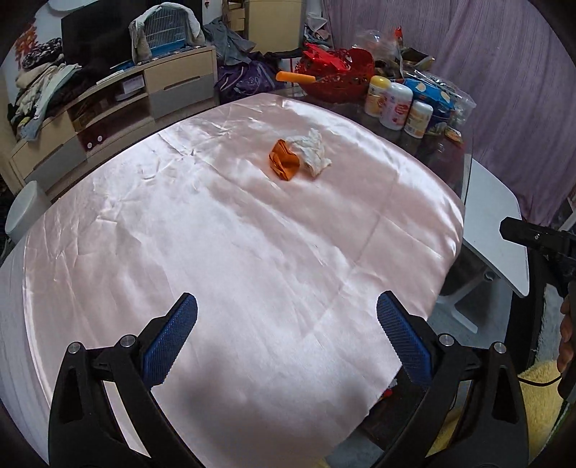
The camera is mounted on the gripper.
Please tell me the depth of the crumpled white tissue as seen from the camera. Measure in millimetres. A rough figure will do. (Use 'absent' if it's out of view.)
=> 266 mm.
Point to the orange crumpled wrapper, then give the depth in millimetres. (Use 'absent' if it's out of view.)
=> <284, 163>, 277 mm
